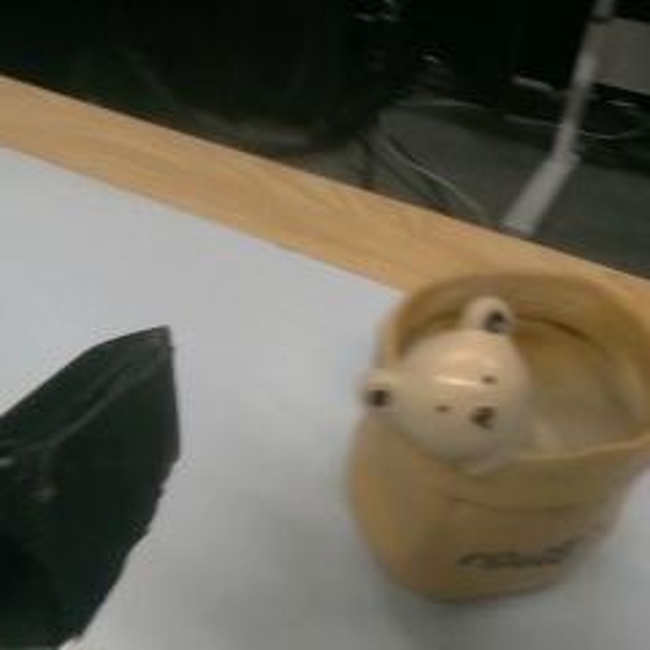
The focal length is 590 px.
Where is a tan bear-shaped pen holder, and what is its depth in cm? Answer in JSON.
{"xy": [521, 385], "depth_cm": 11.9}
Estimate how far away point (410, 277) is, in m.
0.32
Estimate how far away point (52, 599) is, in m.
0.06
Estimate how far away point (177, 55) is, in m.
1.34
